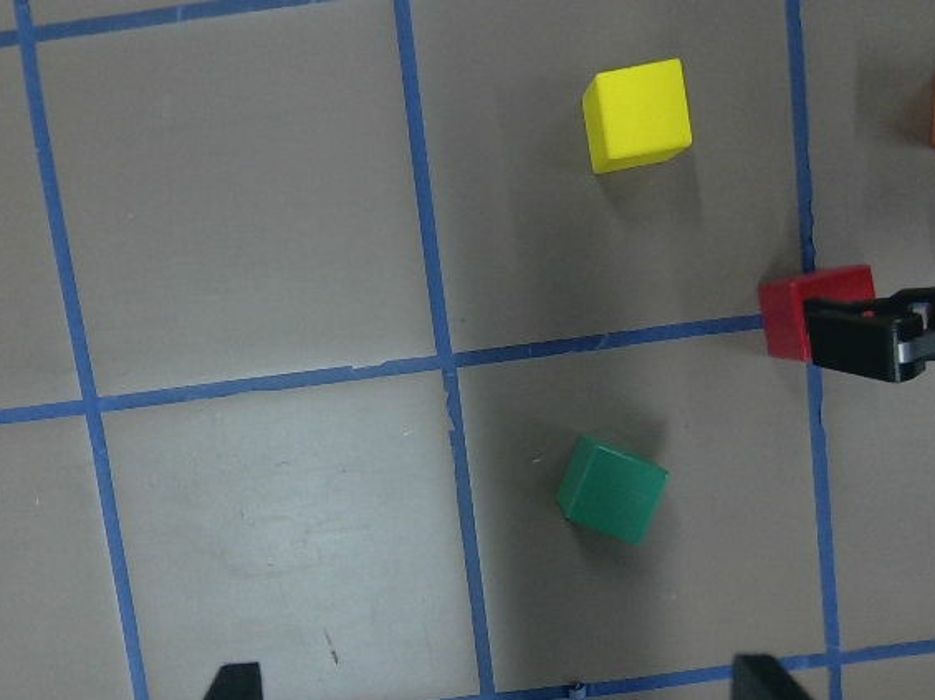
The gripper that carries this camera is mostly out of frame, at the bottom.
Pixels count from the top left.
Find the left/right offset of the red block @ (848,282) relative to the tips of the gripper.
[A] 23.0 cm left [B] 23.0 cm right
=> B
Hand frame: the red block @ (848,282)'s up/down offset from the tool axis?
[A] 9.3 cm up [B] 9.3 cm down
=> A
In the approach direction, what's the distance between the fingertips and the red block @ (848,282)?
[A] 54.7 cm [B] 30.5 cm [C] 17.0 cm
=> B
